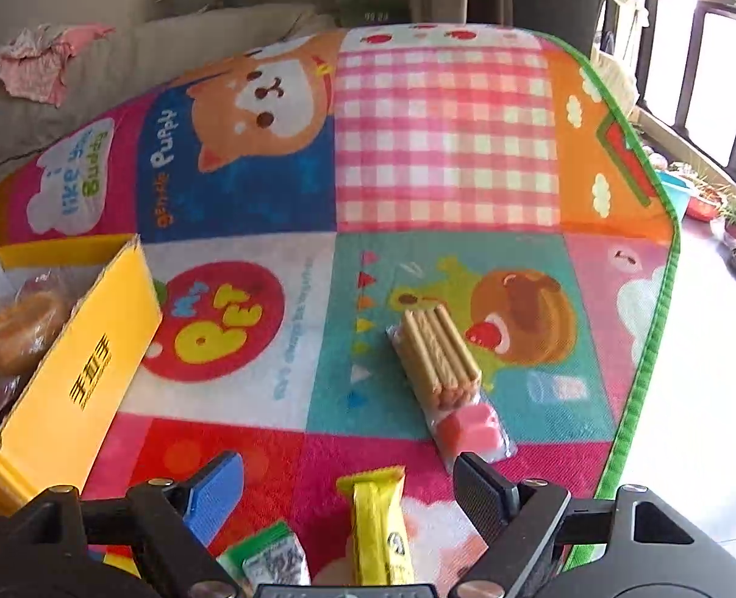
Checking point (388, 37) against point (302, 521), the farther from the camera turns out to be point (388, 37).
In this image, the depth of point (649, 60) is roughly 260 cm.
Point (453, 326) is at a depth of 29 cm.
